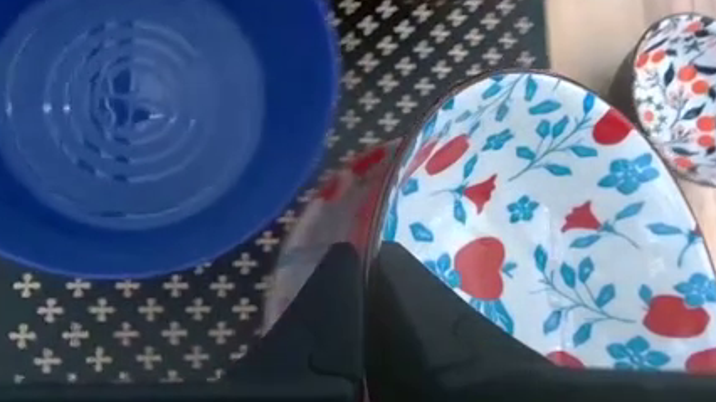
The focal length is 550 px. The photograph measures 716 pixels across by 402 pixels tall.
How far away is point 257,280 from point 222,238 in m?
0.05

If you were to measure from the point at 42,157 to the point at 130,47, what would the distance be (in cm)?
4.7

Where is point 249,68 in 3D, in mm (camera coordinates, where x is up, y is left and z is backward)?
(47, 39, -188)

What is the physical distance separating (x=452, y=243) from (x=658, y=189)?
60mm

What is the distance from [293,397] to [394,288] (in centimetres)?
5.1

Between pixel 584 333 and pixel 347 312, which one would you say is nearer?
pixel 347 312

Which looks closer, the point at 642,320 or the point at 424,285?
the point at 424,285

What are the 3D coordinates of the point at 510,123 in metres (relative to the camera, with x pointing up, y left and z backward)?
(0.021, -0.041, -0.153)

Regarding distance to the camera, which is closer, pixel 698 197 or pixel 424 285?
pixel 424 285

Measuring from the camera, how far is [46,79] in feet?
0.55

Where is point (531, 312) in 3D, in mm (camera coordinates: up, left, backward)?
(-32, -50, -165)

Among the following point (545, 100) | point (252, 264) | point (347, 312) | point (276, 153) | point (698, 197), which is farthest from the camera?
point (698, 197)

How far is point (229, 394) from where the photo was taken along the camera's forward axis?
0.113 ft

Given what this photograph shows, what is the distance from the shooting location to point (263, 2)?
17.4 centimetres

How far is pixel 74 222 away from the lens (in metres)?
0.16

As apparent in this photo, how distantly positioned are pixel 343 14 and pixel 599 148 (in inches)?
4.41

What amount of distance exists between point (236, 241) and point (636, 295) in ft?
0.37

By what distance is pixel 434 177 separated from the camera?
15.3 centimetres

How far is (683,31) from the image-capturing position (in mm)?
398

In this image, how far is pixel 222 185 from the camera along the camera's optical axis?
0.589ft

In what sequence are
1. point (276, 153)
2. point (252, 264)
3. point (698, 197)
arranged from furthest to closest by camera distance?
point (698, 197) > point (252, 264) > point (276, 153)

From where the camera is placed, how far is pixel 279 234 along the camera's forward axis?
0.20m

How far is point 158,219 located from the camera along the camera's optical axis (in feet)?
0.56
